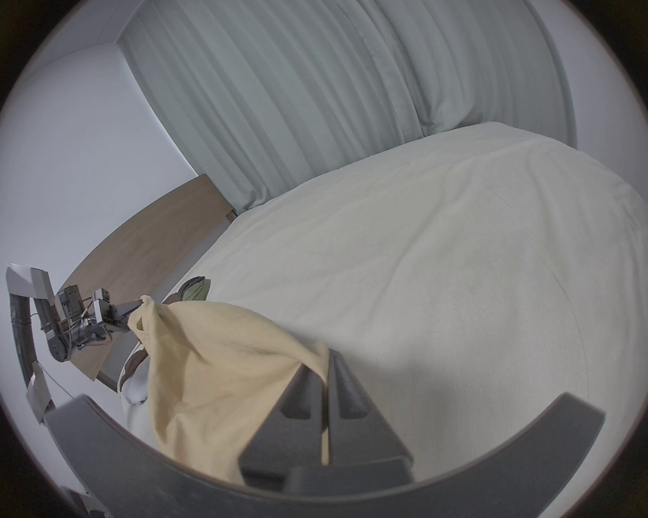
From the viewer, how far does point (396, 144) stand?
89.4 cm

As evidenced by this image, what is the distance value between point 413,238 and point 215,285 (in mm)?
590

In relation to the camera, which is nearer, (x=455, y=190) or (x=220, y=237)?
(x=455, y=190)

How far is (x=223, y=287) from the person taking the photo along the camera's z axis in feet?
1.577

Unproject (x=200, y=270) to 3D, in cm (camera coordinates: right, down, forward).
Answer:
(-60.6, 5.7, 75.3)

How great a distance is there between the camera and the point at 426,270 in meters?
0.205

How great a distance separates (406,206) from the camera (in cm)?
34.3

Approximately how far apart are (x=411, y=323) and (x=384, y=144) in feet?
3.642

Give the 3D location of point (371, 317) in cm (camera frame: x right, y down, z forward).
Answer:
(5.7, 6.9, 19.9)

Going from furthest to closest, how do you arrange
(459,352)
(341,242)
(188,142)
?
(188,142) > (341,242) > (459,352)

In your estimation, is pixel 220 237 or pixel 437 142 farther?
pixel 220 237

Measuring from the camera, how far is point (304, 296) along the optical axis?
0.285 m

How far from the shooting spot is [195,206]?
1.060m

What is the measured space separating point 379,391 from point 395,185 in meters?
0.479

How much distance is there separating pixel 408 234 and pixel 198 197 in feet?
4.644

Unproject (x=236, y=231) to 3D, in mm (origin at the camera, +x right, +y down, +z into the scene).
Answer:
(-519, -167, 968)

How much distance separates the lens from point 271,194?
1.250 metres

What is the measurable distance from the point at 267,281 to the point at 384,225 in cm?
27.7

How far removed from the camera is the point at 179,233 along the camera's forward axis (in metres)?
0.928

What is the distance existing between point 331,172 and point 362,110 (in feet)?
1.379

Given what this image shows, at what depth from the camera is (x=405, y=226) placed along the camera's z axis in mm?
296

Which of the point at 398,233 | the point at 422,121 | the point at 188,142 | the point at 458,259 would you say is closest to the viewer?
the point at 458,259

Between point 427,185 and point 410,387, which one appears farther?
point 427,185
